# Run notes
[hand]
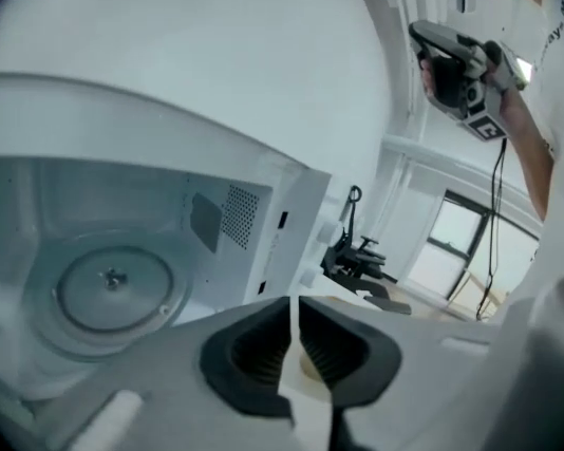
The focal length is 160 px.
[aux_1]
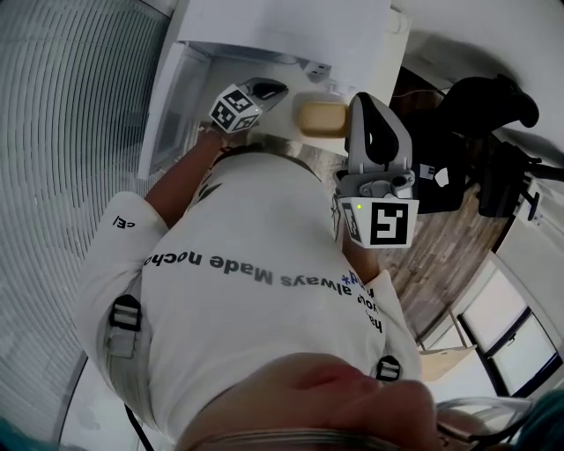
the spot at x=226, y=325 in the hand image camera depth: 0.069 m
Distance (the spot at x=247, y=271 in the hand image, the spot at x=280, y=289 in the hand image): 0.063 m
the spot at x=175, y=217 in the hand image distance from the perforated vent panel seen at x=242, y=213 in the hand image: 0.253 m
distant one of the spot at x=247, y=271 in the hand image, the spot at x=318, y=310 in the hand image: the spot at x=247, y=271 in the hand image
